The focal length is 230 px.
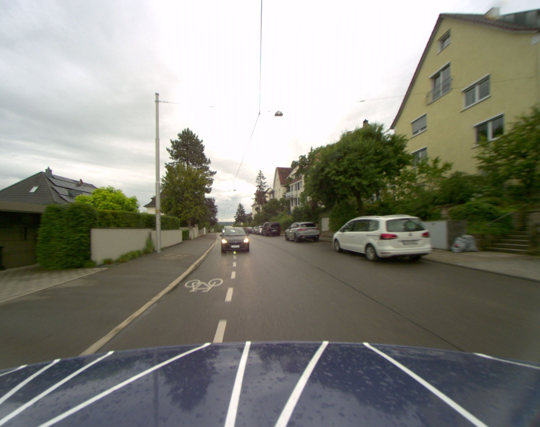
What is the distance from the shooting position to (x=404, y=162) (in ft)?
60.0

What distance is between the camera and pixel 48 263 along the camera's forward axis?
7118 mm

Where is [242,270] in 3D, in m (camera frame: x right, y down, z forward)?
(-1.07, 2.12, 8.35)

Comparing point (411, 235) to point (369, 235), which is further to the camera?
point (369, 235)

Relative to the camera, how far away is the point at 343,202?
2579cm

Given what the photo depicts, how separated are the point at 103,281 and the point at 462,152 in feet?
73.4

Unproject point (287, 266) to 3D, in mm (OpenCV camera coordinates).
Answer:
(606, 2015, 8615)

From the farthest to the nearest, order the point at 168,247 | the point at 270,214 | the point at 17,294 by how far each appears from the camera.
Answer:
the point at 270,214 → the point at 168,247 → the point at 17,294

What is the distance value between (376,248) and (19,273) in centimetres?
1288

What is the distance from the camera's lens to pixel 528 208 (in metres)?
10.8

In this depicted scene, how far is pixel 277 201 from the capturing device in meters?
51.9

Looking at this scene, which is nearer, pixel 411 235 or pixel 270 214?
pixel 411 235

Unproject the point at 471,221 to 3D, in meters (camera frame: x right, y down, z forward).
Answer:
(8.84, 0.42, 11.10)

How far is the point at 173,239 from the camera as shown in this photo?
662 inches

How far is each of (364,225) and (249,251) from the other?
6535mm

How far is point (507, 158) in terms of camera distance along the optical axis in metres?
12.7

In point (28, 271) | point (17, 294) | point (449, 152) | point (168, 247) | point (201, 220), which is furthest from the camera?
point (201, 220)

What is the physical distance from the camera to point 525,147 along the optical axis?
11328 millimetres

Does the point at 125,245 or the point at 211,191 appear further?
the point at 211,191

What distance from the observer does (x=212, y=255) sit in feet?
41.4

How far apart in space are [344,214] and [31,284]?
64.5ft

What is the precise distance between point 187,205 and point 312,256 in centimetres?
2515

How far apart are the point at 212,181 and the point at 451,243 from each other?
1213 inches
